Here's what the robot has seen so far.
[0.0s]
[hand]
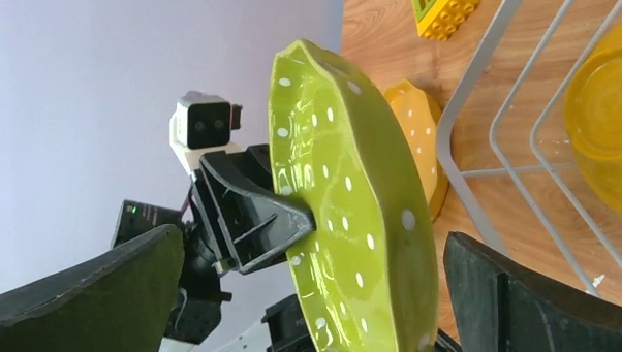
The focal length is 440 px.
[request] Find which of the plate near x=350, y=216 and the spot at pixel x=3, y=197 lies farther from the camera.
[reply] the spot at pixel x=3, y=197
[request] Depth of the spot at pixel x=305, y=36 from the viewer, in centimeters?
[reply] roughly 81.1 centimeters
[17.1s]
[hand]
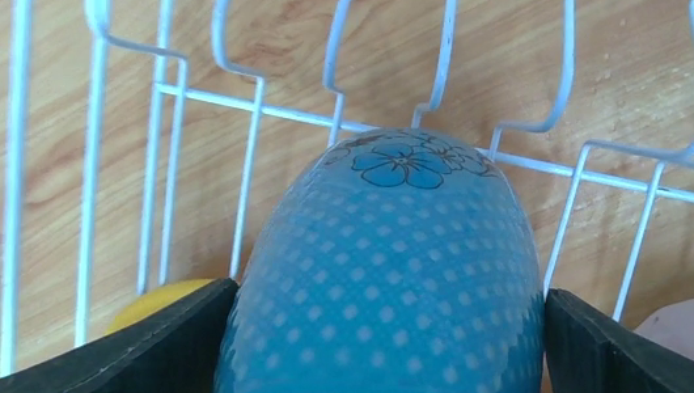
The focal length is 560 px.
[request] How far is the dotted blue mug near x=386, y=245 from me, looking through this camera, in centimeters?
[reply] roughly 10.8 centimeters
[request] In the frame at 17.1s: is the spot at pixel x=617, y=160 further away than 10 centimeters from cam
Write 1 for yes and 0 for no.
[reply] 1
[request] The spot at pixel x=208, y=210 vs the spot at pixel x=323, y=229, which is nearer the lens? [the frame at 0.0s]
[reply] the spot at pixel x=323, y=229
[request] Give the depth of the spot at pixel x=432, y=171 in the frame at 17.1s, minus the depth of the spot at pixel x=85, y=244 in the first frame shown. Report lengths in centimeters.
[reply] -64.0 centimeters
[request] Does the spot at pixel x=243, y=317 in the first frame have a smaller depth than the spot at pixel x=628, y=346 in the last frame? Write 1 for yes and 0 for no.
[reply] 0
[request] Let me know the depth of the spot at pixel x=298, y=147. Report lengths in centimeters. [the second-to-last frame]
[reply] roughly 28.8 centimeters
